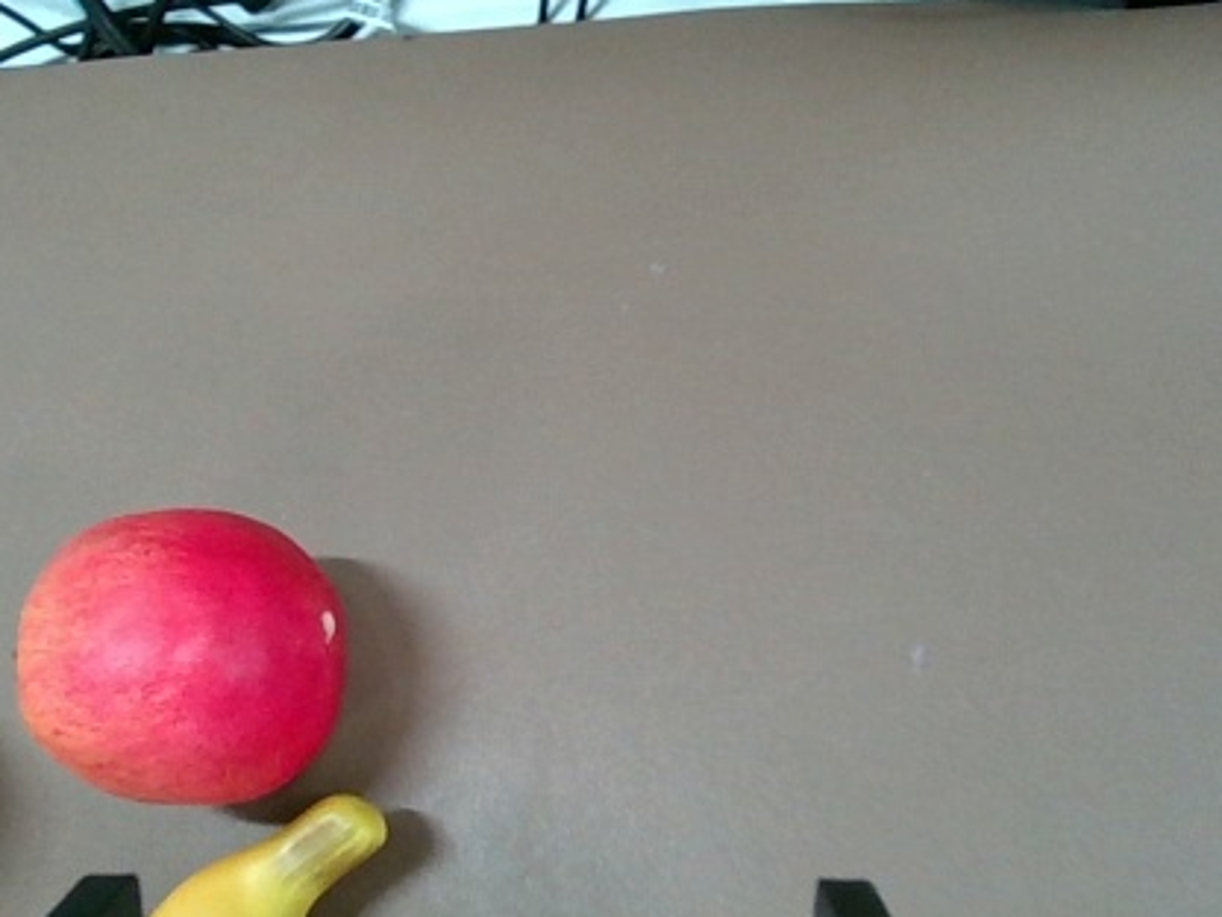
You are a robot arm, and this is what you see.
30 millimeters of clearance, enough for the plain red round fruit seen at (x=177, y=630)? No.
